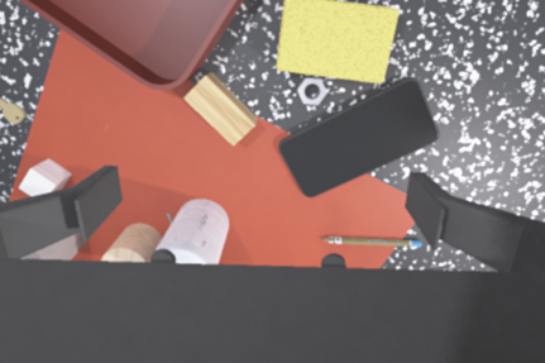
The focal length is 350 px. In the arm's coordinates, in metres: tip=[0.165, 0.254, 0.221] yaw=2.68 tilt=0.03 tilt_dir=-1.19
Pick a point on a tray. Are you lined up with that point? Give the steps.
Tray: pixel (127, 1)
Where the gripper would land: (279, 83)
Offset right in the image ≈ -0.150 m
Offset up in the image ≈ 0.077 m
Image right, in the arm's axes = (cos(yaw), sin(yaw)) = (cos(2.68), sin(2.68)) = (-0.895, 0.445)
Image up, in the arm's axes = (-sin(yaw), cos(yaw)) = (-0.445, -0.895)
Move = offset right × image right + offset up × image up = -0.150 × (-0.895, 0.445) + 0.077 × (-0.445, -0.895) = (0.100, -0.136) m
New position = tip + move = (0.165, 0.254) + (0.100, -0.136) = (0.265, 0.118) m
Distance to move = √(0.100² + (-0.136)²) = 0.169 m
Lined up (within 0.02 m)? 0.169 ≥ 0.02, so no
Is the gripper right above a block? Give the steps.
Block: pixel (221, 108)
Where the gripper would land: (279, 83)
Offset right in the image ≈ -0.055 m
Offset up in the image ≈ -0.021 m
Image right, in the arm's axes = (cos(yaw), sin(yaw)) = (cos(2.68), sin(2.68)) = (-0.895, 0.445)
Image up, in the arm's axes = (-sin(yaw), cos(yaw)) = (-0.445, -0.895)
Move = offset right × image right + offset up × image up = -0.055 × (-0.895, 0.445) + (-0.021) × (-0.445, -0.895) = (0.059, -0.006) m
New position = tip + move = (0.165, 0.254) + (0.059, -0.006) = (0.224, 0.248) m
Distance to move = √(0.059² + (-0.006)²) = 0.059 m
Lined up (within 0.02 m)? 0.059 ≥ 0.02, so no
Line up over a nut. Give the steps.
Nut: pixel (318, 96)
Where the gripper would land: (279, 83)
Offset right in the image ≈ 0.039 m
Offset up in the image ≈ -0.011 m
Image right, in the arm's axes = (cos(yaw), sin(yaw)) = (cos(2.68), sin(2.68)) = (-0.895, 0.445)
Image up, in the arm's axes = (-sin(yaw), cos(yaw)) = (-0.445, -0.895)
Move = offset right × image right + offset up × image up = 0.039 × (-0.895, 0.445) + (-0.011) × (-0.445, -0.895) = (-0.030, 0.027) m
New position = tip + move = (0.165, 0.254) + (-0.030, 0.027) = (0.135, 0.281) m
Distance to move = √((-0.030)² + 0.027²) = 0.040 m
Lined up to begin with (within 0.02 m)? 0.040 ≥ 0.02, so no
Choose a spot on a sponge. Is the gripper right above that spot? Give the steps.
Sponge: pixel (335, 38)
Where the gripper would land: (279, 83)
Offset right in the image ≈ 0.051 m
Offset up in the image ≈ 0.046 m
Image right, in the arm's axes = (cos(yaw), sin(yaw)) = (cos(2.68), sin(2.68)) = (-0.895, 0.445)
Image up, in the arm's axes = (-sin(yaw), cos(yaw)) = (-0.445, -0.895)
Move = offset right × image right + offset up × image up = 0.051 × (-0.895, 0.445) + 0.046 × (-0.445, -0.895) = (-0.066, -0.018) m
New position = tip + move = (0.165, 0.254) + (-0.066, -0.018) = (0.099, 0.236) m
Distance to move = √((-0.066)² + (-0.018)²) = 0.068 m
Lined up (within 0.02 m)? 0.068 ≥ 0.02, so no
